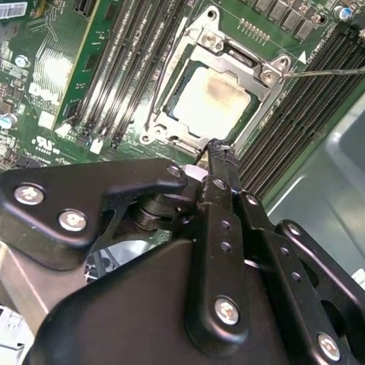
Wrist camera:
By my estimate, the cpu cover at x=261, y=94 is twenty centimetres from the camera.
Of the point at x=124, y=89 and the point at x=21, y=16, the shallower in depth is the point at x=21, y=16.
The z-distance from the camera to the point at x=364, y=133 is twenty centimetres.
distance from the point at x=149, y=273 to the cpu cover at x=261, y=94 is roughly sixteen centimetres
Of the point at x=149, y=273 and the point at x=362, y=191, the camera is farther from the point at x=362, y=191.
The point at x=196, y=222 is at a depth of ten centimetres.
From the lens, the point at x=211, y=145 is about sixteen centimetres away.
The vector from the point at x=21, y=16 to the point at x=211, y=145 has a length of twelve centimetres.
